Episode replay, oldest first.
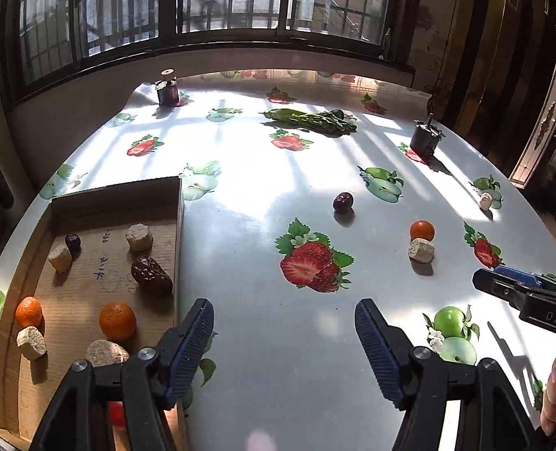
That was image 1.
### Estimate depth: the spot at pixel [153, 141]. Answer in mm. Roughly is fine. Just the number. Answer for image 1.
411

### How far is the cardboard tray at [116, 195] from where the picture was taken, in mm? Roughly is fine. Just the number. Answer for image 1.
261

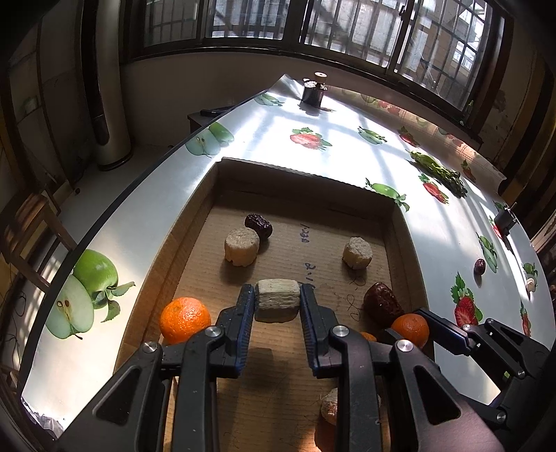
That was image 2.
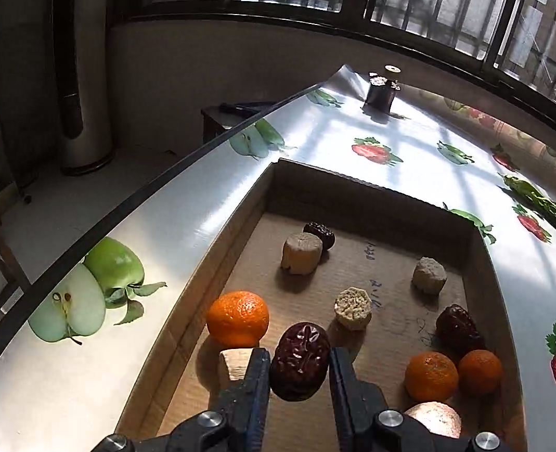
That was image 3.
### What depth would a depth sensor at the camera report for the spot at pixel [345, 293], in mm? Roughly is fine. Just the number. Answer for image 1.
221

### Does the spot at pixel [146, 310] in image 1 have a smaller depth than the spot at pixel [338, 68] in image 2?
yes

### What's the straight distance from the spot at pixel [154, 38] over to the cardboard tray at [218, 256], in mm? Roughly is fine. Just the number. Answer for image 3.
1675

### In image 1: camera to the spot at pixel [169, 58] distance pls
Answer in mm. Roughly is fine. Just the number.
979

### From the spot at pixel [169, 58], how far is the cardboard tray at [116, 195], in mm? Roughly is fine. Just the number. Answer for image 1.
1140

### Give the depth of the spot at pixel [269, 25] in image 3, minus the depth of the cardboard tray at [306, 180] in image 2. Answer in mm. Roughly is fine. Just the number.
988

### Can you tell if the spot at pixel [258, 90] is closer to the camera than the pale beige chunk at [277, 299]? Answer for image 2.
no

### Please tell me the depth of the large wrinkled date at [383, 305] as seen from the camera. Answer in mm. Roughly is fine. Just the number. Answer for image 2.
145

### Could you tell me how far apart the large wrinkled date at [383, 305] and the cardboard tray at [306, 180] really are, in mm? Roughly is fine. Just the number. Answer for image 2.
137

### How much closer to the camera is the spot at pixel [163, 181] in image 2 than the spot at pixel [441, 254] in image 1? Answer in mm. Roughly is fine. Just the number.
59

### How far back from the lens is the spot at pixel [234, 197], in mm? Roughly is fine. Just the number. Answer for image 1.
305

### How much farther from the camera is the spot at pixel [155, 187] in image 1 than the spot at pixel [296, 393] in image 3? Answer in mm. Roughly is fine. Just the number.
165

